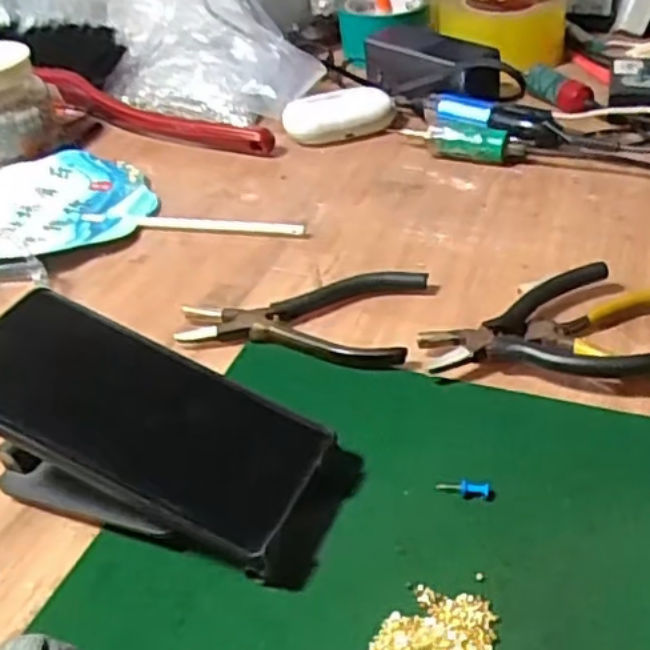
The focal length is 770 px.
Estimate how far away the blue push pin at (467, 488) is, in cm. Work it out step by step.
Opposite edges: (435, 486), (492, 490)
True span across the view ~ 2.7 cm
Span in the image = sqrt((492 - 435)**2 + (490 - 486)**2) = 57 px
Depth = focal length * true span / span in the image = 770 * 2.7 / 57 = 36.5 cm
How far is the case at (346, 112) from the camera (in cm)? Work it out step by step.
Opposite edges: (282, 127), (395, 104)
True span across the view ~ 9.7 cm
Span in the image = sqrt((395 - 282)**2 + (127 - 104)**2) = 115 px
Depth = focal length * true span / span in the image = 770 * 9.7 / 115 = 64.9 cm
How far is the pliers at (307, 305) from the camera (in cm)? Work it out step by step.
Opposite edges: (175, 340), (428, 275)
True span across the view ~ 15.6 cm
Span in the image = sqrt((428 - 175)**2 + (340 - 275)**2) = 261 px
Depth = focal length * true span / span in the image = 770 * 15.6 / 261 = 46.0 cm
